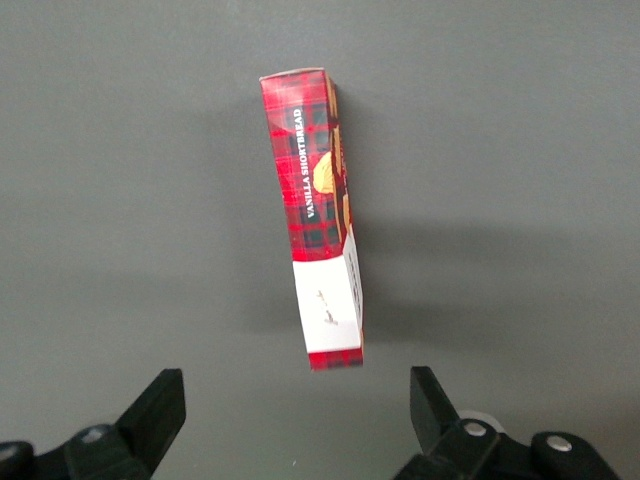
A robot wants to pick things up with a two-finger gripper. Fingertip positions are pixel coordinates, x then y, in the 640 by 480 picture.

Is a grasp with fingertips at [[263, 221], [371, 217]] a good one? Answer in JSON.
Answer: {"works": true}

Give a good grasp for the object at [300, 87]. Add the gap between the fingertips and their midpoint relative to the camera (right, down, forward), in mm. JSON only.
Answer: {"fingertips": [[279, 232], [356, 222]], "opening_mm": 58, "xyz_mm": [-4, -13, 290]}

